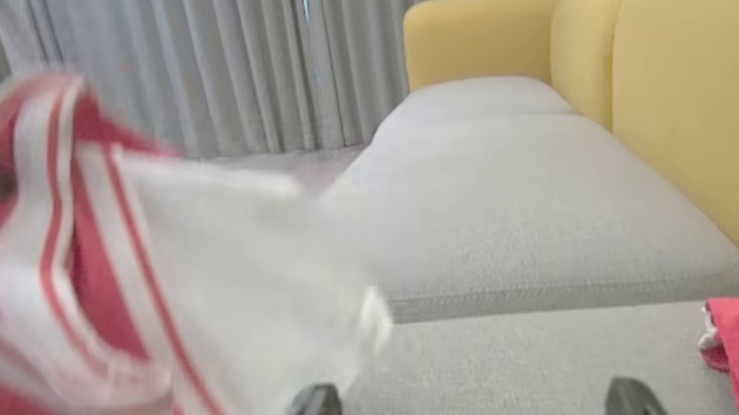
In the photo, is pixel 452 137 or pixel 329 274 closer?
pixel 329 274

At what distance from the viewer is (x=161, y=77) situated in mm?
4025

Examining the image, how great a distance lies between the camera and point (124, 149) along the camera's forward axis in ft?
0.967

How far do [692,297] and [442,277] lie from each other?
0.243 m

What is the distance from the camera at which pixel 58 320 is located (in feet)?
0.727

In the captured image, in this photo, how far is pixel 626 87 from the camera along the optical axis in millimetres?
1431

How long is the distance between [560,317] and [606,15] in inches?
55.29

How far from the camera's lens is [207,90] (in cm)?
400.4

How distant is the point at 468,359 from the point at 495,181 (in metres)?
0.543

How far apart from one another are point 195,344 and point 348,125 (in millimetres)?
3707

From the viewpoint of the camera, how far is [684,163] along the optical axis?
948 mm

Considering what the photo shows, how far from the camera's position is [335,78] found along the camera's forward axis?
388.9cm

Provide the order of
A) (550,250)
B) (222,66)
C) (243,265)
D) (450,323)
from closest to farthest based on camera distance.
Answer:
(243,265) < (450,323) < (550,250) < (222,66)

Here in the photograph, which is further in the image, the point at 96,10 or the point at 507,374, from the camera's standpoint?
the point at 96,10

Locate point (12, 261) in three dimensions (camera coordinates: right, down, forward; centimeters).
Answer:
(-12.0, 1.9, 24.2)

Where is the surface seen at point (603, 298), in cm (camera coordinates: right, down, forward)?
(22.2, 8.4, 60.6)

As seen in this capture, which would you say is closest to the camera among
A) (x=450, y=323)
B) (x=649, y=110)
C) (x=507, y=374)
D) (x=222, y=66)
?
(x=507, y=374)

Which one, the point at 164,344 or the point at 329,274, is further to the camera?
the point at 329,274

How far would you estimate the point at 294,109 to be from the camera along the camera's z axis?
395.6 cm

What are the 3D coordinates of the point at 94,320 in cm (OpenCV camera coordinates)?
(-9.7, 4.1, 24.7)

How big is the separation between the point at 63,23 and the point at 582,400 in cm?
421.4

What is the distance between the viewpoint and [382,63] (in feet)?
12.576

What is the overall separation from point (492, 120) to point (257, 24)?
2607 mm
